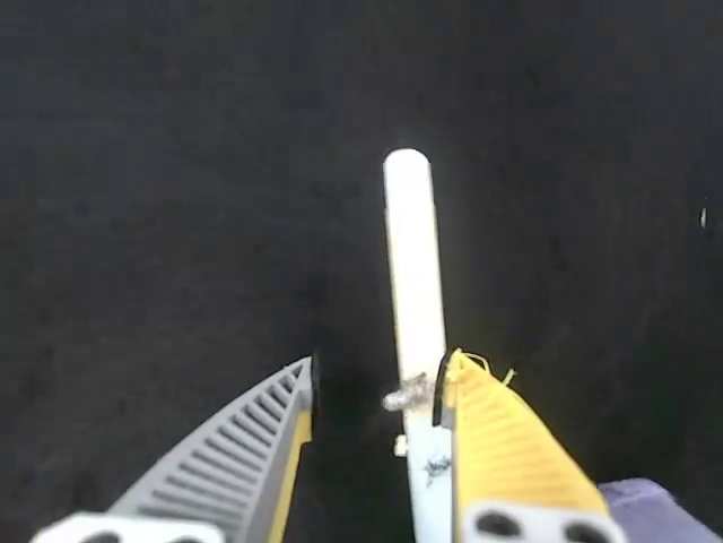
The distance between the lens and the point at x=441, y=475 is 13.2 cm.
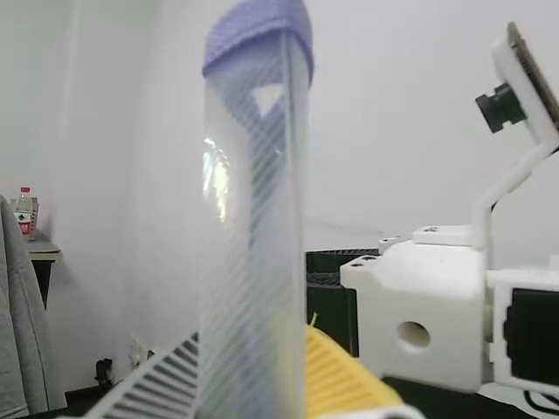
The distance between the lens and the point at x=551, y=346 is 9.7 cm.
